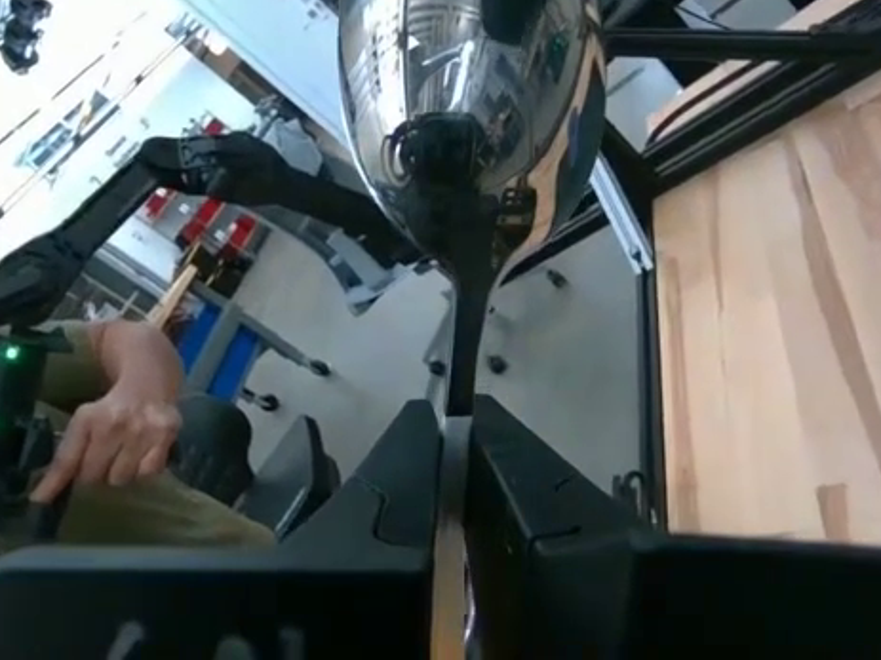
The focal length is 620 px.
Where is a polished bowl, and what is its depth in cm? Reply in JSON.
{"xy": [472, 58], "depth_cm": 8.7}
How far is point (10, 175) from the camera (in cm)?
451.5
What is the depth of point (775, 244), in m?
0.555
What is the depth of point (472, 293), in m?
0.094
